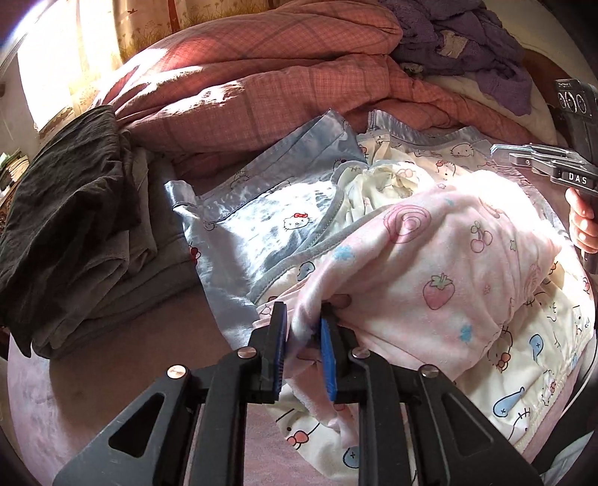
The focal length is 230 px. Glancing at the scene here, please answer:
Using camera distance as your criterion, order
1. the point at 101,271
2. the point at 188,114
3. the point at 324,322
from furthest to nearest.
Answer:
the point at 188,114
the point at 101,271
the point at 324,322

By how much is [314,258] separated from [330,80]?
0.292 metres

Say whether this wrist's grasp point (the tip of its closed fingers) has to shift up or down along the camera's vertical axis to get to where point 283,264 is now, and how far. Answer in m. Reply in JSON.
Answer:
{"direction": "up", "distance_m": 0.022}

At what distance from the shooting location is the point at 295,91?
277mm

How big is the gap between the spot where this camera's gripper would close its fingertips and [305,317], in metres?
0.025

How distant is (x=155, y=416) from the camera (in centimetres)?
4.7

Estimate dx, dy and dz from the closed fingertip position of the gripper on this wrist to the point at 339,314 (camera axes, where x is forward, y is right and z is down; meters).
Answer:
(-0.012, 0.023, 0.000)

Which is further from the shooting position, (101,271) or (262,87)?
(262,87)

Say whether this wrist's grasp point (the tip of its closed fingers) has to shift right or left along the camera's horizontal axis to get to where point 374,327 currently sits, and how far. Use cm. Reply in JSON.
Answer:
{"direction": "right", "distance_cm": 4.1}

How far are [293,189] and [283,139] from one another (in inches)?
3.27

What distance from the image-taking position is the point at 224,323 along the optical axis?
16.2cm

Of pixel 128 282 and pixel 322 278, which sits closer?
pixel 322 278

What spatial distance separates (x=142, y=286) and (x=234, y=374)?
16.7 centimetres

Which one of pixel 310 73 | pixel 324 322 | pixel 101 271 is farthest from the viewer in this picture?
pixel 310 73

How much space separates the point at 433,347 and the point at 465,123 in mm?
533

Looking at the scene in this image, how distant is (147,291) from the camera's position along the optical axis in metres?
0.179

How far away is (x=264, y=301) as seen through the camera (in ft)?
0.557

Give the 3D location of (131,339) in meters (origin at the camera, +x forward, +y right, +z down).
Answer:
(0.170, -0.164, 0.088)

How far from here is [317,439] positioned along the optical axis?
0.346 feet

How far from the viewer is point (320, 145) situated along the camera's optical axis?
0.961ft

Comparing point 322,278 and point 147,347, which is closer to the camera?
point 322,278

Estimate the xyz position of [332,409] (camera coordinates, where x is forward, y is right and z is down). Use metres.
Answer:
(0.104, 0.019, 0.089)

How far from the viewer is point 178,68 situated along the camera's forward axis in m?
0.253

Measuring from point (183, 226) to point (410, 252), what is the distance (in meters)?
0.186

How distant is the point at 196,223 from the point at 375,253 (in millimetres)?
155

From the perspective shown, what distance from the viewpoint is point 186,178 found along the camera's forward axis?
32.4 cm

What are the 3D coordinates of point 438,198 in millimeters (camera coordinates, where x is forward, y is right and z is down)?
(126, 91, -33)
